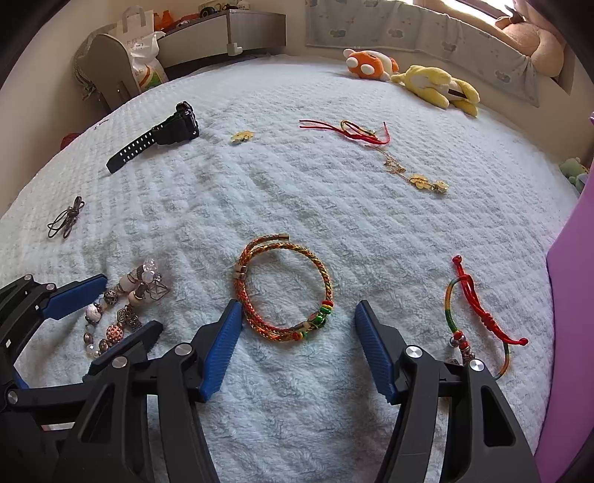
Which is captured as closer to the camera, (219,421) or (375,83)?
(219,421)

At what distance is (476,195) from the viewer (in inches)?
7.16

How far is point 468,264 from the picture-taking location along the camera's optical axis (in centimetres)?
13.1

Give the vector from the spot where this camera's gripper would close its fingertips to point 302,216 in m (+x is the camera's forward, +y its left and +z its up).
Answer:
(0.022, -0.001, 0.061)

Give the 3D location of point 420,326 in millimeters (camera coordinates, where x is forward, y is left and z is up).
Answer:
(108, -67, -40)

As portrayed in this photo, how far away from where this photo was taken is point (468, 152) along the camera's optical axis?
0.810 ft

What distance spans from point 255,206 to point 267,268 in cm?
5.2

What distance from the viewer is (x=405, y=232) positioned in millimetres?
146

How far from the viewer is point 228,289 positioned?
0.385 feet

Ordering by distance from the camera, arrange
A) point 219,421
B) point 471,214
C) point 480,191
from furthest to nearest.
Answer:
point 480,191, point 471,214, point 219,421

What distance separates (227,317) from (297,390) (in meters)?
0.046

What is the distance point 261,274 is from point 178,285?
0.050 meters

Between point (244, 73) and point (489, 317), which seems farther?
point (244, 73)

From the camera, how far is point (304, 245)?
0.137 m

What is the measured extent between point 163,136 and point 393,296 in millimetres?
295

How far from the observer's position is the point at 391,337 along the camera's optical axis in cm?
8.3

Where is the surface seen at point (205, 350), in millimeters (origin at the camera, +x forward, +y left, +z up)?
(77, 36, -37)

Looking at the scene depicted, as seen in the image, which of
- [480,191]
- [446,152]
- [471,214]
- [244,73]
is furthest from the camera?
[244,73]

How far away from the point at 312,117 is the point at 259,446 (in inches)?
12.98

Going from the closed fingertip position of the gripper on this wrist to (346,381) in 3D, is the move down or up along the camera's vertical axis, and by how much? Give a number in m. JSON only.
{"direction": "down", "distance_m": 0.022}

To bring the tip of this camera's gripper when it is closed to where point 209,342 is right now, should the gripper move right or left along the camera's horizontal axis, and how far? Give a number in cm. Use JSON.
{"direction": "left", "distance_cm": 3.6}

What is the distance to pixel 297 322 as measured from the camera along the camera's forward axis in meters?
0.109

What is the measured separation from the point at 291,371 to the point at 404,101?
0.516 meters

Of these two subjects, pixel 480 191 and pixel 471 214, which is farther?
pixel 480 191

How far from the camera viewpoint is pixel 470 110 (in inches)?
16.38

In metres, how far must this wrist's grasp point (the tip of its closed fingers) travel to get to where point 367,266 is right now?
0.049

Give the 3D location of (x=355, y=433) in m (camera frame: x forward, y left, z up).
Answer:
(0.076, -0.025, -0.080)
